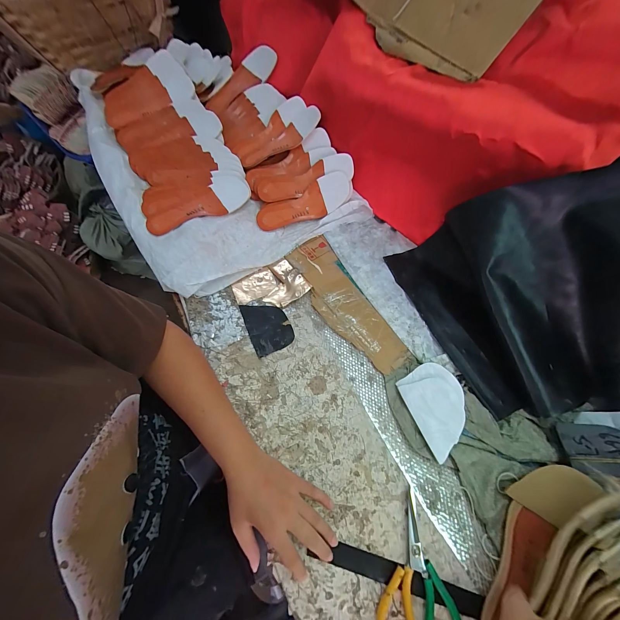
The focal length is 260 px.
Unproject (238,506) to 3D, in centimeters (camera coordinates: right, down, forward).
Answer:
(-9.4, 25.6, 34.1)

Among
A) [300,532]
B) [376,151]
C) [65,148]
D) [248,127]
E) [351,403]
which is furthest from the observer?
[65,148]

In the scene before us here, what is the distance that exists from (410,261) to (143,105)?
83.0cm

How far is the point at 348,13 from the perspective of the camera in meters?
0.551

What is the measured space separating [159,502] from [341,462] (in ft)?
0.863

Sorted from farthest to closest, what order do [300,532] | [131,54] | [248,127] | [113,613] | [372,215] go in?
[131,54]
[248,127]
[372,215]
[300,532]
[113,613]

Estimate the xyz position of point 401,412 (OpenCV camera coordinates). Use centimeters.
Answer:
(15.7, 17.5, 45.1)

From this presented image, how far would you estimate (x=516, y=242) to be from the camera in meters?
0.451

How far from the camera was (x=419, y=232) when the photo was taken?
62.6 cm

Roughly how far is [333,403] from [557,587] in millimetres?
331

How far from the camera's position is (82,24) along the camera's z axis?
0.720 meters

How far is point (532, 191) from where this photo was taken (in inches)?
15.99

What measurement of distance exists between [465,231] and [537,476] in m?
0.409

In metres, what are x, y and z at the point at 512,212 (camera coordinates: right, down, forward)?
(0.335, -0.161, 0.433)

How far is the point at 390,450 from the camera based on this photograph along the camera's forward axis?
425 millimetres

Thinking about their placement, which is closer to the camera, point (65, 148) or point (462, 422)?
point (462, 422)

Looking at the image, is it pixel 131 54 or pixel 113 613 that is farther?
pixel 131 54

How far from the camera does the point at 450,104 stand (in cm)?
44.2

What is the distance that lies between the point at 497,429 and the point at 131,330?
563mm

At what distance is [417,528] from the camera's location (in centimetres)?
37.4

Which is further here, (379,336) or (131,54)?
(131,54)

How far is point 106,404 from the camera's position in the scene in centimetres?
24.3

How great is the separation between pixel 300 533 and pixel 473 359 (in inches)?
15.47
